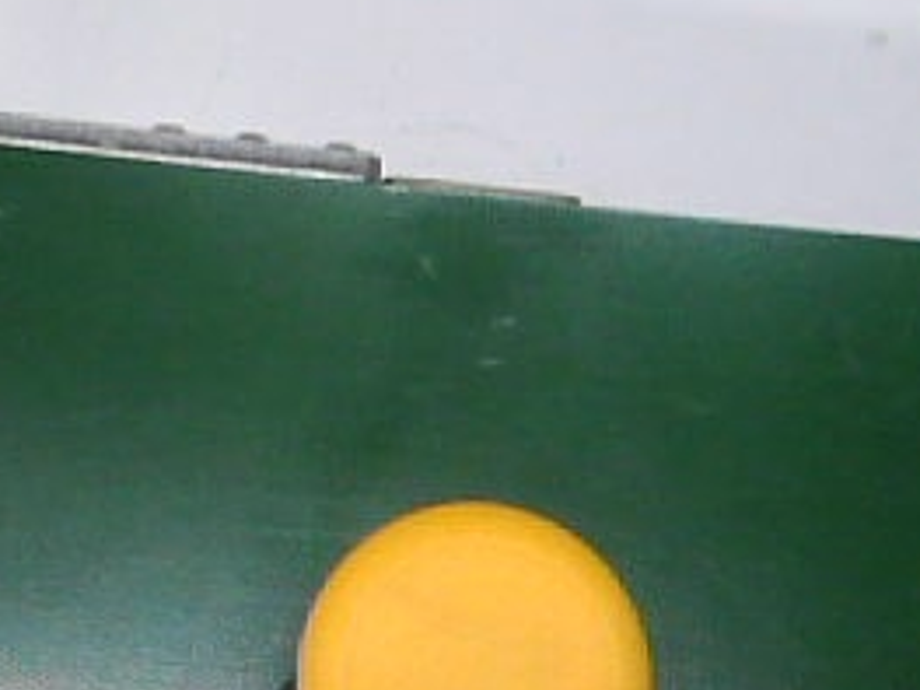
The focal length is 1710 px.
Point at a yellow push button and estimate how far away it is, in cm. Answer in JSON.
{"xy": [473, 660], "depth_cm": 16.5}
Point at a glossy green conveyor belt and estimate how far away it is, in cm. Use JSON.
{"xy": [145, 383], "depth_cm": 26.0}
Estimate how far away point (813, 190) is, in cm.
35.4
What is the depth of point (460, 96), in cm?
35.3
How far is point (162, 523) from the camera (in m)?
0.255
